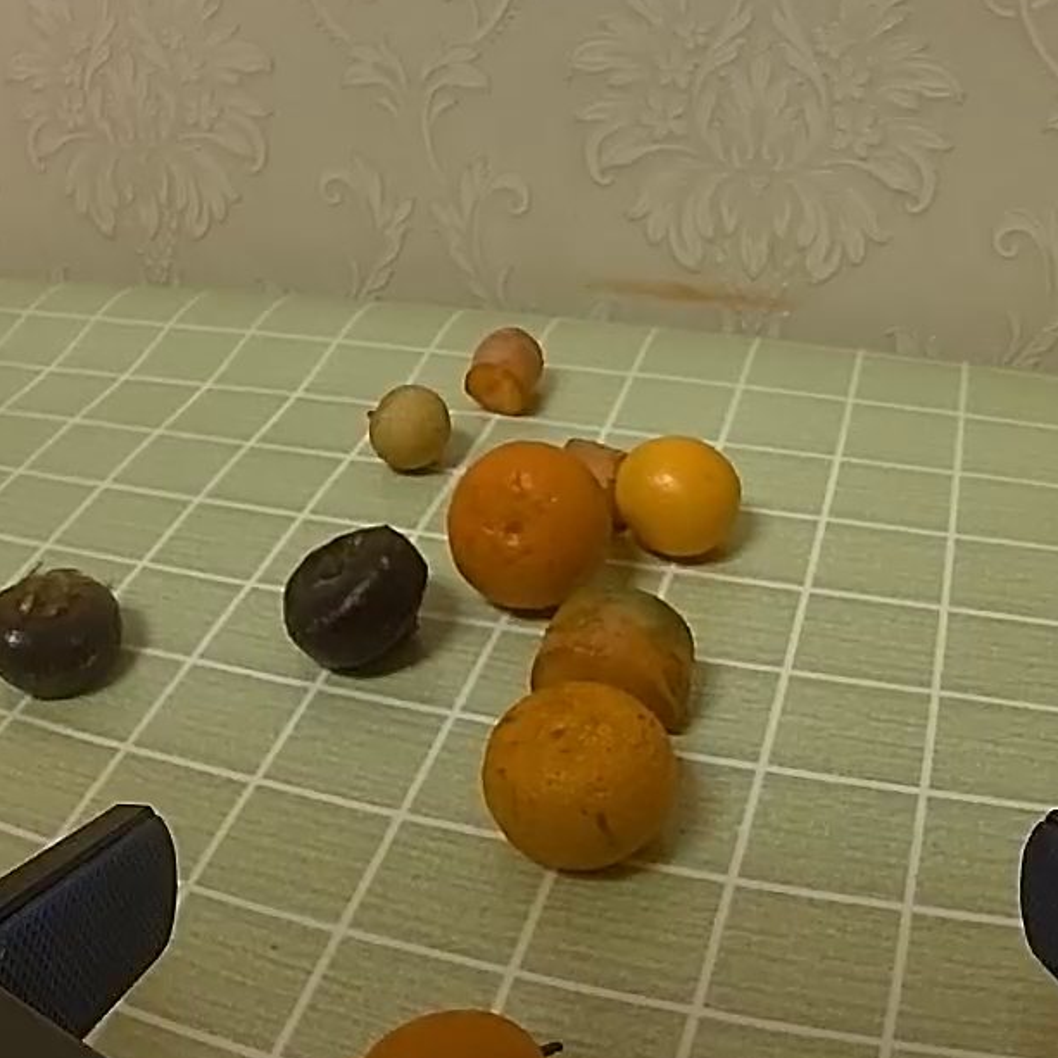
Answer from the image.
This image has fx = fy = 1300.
Q1. What gripper opening do I need for the small orange fruit near (580, 768)?
A) 6.4 centimeters
B) 10.5 centimeters
C) 4.0 centimeters
A1. C

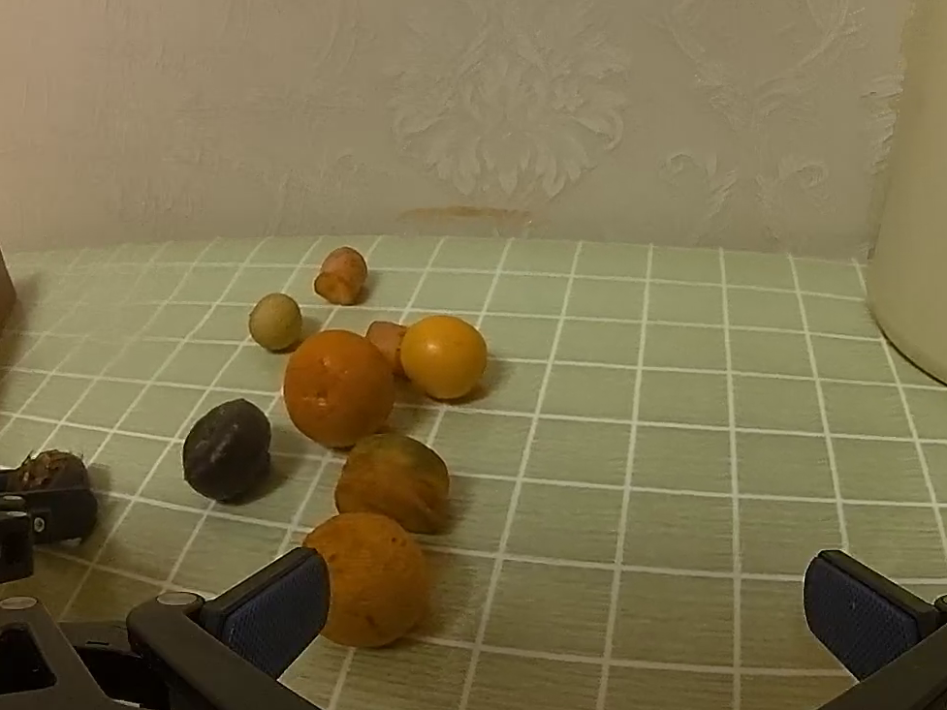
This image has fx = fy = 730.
Q2. What gripper opening do I need for the small orange near (443, 353)?
A) 3.5 centimeters
B) 0.4 centimeters
C) 1.7 centimeters
D) 0.8 centimeters
A2. A

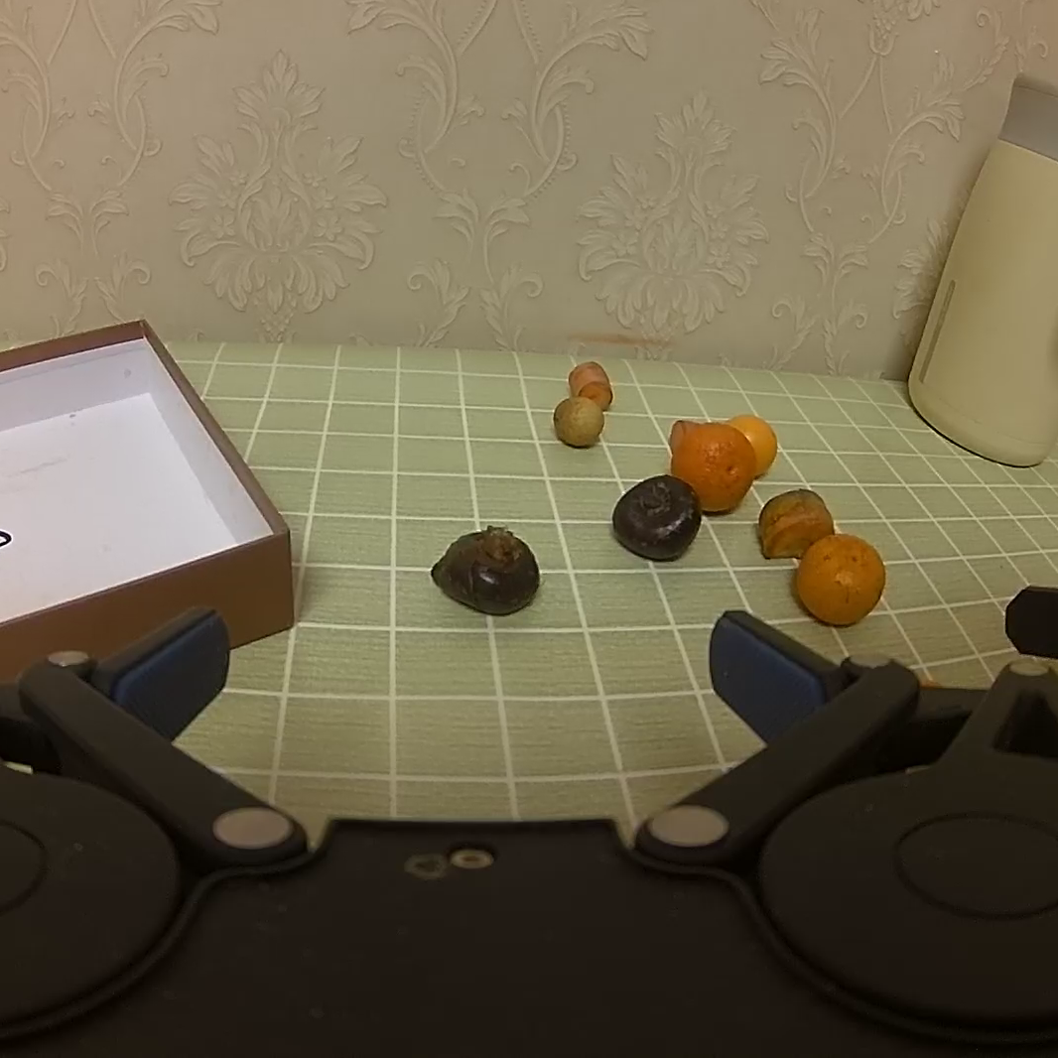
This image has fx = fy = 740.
Q3. What gripper opening do I need for the dark round fruit near (653, 518)?
A) 3.8 centimeters
B) 6.2 centimeters
A3. A

